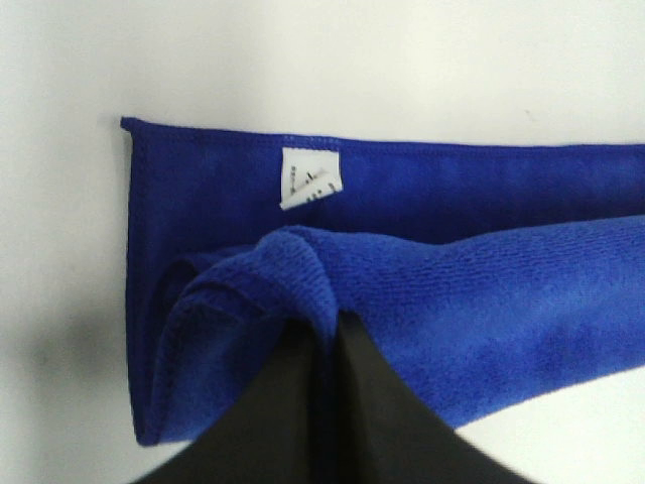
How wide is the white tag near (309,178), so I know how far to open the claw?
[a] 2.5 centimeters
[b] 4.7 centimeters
[a]
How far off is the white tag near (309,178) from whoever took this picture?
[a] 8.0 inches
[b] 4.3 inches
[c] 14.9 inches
[a]
